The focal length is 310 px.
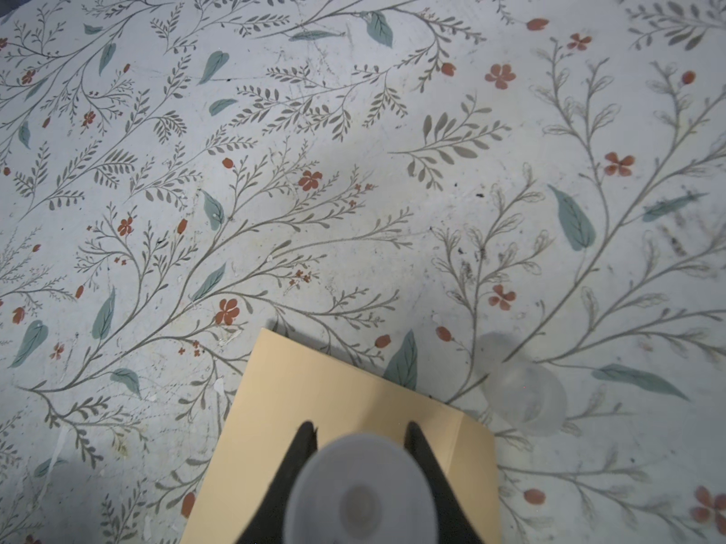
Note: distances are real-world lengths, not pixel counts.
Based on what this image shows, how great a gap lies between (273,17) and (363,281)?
0.21m

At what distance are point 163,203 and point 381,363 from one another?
7.17 inches

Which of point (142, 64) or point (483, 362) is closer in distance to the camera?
point (483, 362)

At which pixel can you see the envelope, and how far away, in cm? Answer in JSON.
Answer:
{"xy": [318, 391], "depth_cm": 14.3}

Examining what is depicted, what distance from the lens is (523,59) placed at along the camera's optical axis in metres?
0.18

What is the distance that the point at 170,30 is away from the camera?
0.25 metres

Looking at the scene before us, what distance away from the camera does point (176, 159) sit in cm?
21.9

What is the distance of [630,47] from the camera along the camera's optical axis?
16.6cm

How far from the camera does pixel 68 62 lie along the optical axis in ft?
0.90

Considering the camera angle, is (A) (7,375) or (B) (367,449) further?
(A) (7,375)

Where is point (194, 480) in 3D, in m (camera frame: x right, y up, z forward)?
(-0.089, -0.103, 0.162)

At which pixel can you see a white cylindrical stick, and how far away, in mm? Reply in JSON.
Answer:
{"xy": [359, 490], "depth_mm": 68}

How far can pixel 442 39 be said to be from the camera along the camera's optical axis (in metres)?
0.19

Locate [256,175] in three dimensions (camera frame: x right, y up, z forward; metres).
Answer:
(-0.071, 0.060, 0.200)

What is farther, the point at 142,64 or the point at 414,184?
the point at 142,64

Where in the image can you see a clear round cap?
(523, 398)

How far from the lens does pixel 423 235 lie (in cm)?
16.7

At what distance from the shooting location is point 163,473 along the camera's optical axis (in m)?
0.17

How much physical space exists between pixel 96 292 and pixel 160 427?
0.10 metres

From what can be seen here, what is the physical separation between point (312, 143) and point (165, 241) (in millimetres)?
116
